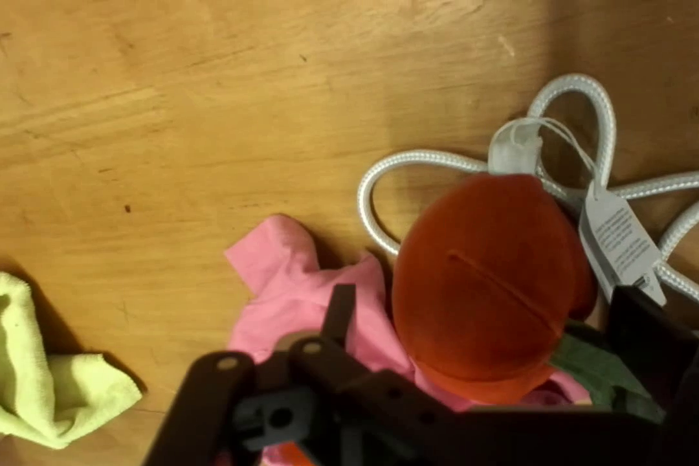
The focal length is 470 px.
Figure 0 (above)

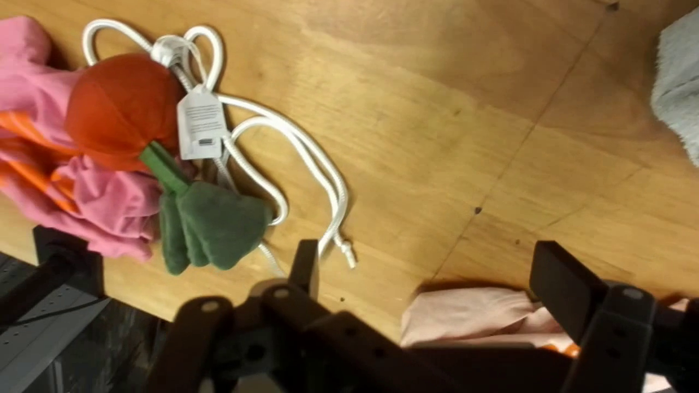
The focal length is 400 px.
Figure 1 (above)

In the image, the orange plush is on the left.
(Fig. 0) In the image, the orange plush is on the right.
